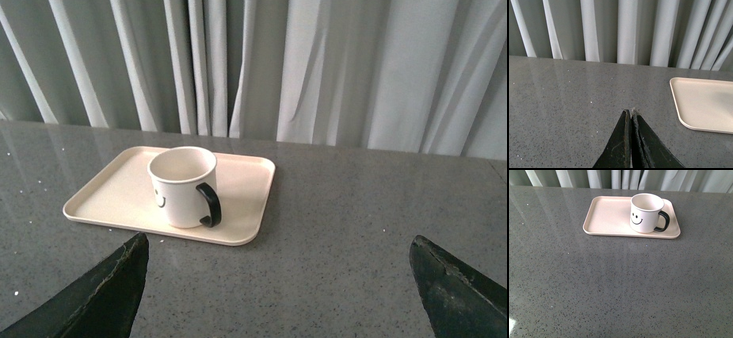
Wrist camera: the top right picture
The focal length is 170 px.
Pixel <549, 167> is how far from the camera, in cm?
approximately 31.4 centimeters

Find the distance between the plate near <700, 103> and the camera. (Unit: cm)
approximately 49.5 centimeters

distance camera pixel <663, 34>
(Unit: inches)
approximately 23.4 inches

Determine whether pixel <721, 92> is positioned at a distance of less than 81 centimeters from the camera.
yep

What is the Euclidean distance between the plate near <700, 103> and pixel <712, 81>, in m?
approximately 0.132 meters

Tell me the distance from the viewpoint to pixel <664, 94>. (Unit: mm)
approximately 520 millimeters

